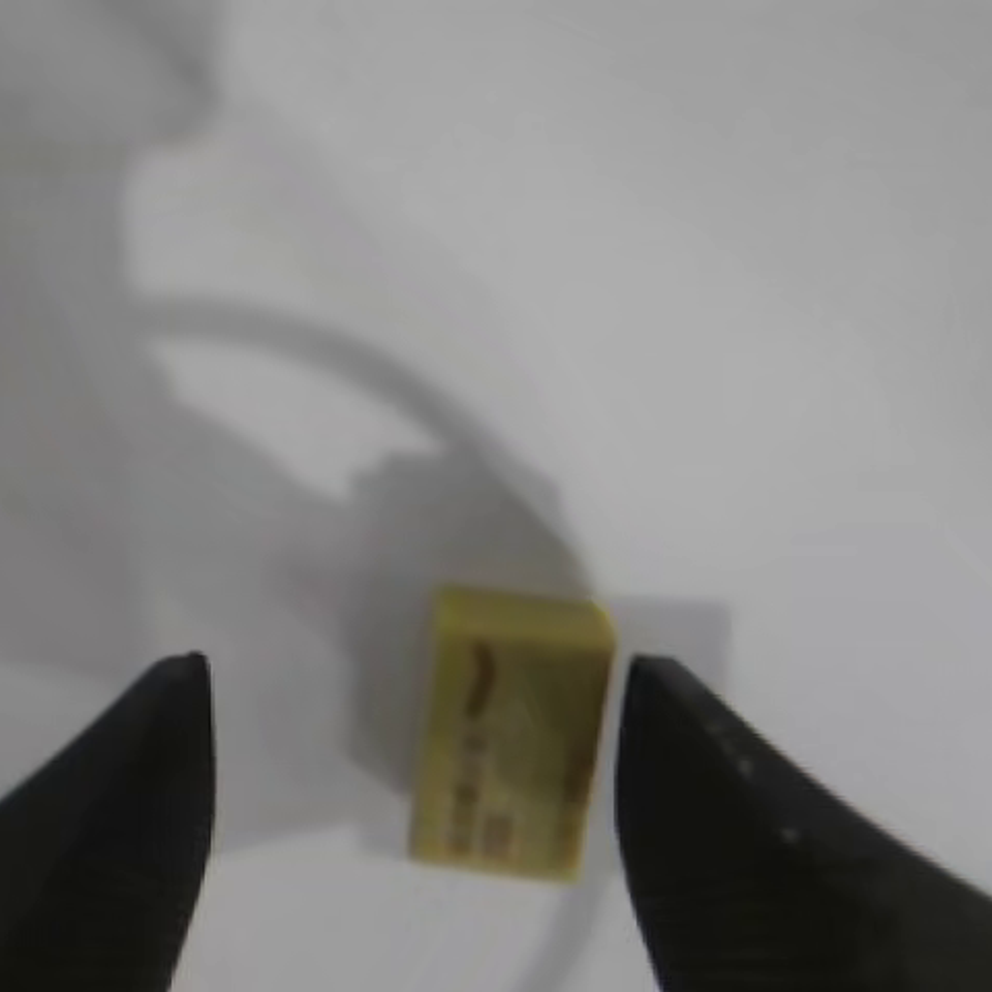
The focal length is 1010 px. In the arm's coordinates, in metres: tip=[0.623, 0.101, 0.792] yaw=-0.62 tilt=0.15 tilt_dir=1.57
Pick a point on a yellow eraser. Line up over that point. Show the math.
Yellow eraser: pixel (521, 670)
Where the gripper would land: (410, 726)
Error right in the image ≈ 0.013 m
Error up in the image ≈ 0.007 m
Image right, in the arm's axes = (cos(yaw), sin(yaw)) = (cos(-0.62), sin(-0.62)) = (0.814, -0.581)
Image up, in the arm's axes = (-sin(yaw), cos(yaw)) = (0.581, 0.814)
Move = error right · image right + error up · image up = 0.013 · (0.814, -0.581) + 0.007 · (0.581, 0.814) = (0.015, -0.002) m
New position = tip + move = (0.623, 0.101) + (0.015, -0.002) = (0.638, 0.099) m
Length of the move = √(0.015² + (-0.002)²) = 0.015 m
Lined up already (within 0.02 m)? 0.015 < 0.02, so yes
